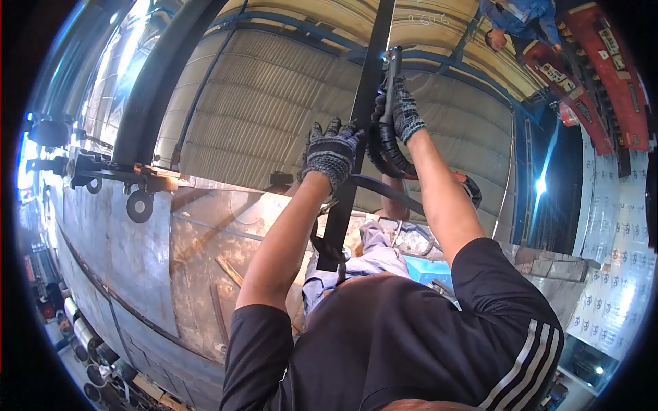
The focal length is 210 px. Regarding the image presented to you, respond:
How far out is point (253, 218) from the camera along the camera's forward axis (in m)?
1.390

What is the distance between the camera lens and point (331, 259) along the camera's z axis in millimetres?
522

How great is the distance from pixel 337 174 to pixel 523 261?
2.494 meters

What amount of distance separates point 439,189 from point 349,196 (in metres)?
0.217

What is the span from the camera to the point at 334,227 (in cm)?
50.5

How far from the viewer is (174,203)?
4.448ft

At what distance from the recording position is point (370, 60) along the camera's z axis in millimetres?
495

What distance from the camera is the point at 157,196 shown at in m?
1.302

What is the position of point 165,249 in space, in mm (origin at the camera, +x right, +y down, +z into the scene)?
(-1570, 444, 1328)

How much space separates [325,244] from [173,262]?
1757 mm

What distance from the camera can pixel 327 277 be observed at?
2.056 feet

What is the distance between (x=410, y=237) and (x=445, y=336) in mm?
1367

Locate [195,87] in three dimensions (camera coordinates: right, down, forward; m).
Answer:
(-0.568, -0.437, 0.580)

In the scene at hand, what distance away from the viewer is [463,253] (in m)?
0.270

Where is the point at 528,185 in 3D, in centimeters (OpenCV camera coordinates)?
(176.8, -13.4, 139.6)

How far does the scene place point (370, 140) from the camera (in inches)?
22.61

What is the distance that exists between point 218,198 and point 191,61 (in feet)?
3.539
